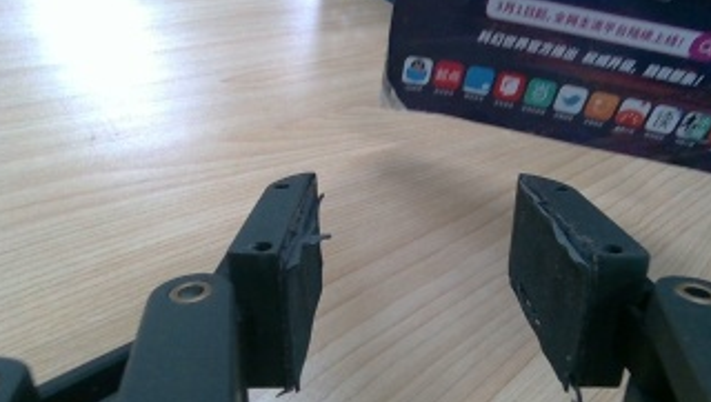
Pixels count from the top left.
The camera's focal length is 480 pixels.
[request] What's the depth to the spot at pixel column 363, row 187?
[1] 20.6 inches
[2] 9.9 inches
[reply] [2]
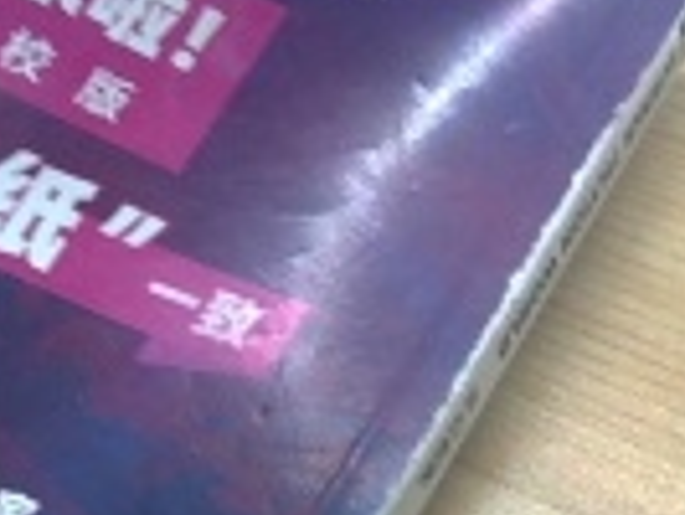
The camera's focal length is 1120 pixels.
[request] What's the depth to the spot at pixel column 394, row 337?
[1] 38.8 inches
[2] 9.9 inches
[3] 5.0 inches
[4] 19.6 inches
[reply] [3]
